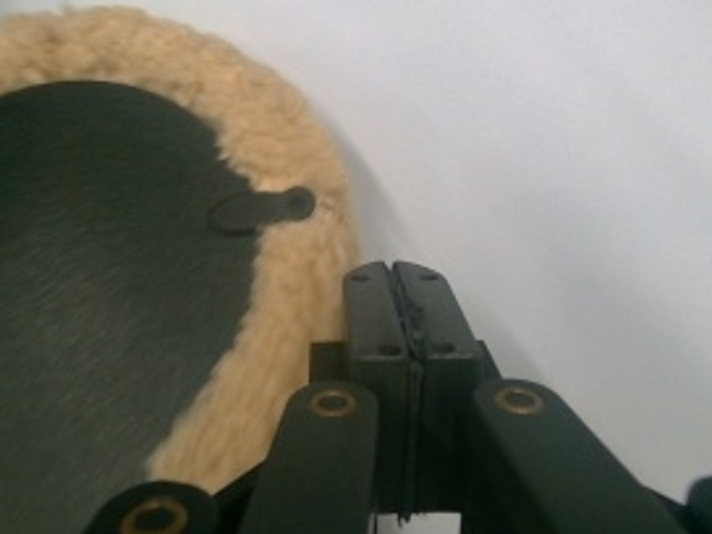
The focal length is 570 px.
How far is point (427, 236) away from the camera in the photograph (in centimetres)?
14.1

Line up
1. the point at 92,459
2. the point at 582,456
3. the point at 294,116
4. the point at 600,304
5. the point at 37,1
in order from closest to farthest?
the point at 582,456 → the point at 92,459 → the point at 294,116 → the point at 600,304 → the point at 37,1

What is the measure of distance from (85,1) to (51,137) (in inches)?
3.34

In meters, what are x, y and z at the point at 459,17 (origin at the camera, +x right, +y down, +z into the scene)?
(0.029, -0.070, 0.160)

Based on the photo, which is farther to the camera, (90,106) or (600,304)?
(600,304)

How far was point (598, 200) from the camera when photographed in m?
0.143

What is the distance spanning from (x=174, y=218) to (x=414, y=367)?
0.048 metres

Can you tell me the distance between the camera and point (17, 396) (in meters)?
0.085

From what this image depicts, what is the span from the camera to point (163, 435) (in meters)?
0.082

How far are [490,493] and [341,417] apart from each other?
1.9 cm

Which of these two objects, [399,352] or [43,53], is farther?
[43,53]

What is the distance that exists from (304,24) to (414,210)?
0.209 feet

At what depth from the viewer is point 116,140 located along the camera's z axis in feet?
0.334

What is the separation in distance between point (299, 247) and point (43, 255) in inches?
1.70

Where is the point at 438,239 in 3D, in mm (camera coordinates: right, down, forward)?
(20, -7, 140)

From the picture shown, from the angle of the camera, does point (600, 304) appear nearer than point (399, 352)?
No

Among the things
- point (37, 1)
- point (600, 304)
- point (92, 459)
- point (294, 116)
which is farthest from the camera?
point (37, 1)

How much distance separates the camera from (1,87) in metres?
0.109

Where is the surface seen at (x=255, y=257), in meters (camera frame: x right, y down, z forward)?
(-0.016, -0.001, 0.092)

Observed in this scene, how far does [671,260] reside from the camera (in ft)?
0.454

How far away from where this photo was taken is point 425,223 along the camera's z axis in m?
0.142

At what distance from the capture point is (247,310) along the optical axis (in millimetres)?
89

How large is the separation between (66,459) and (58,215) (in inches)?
1.60
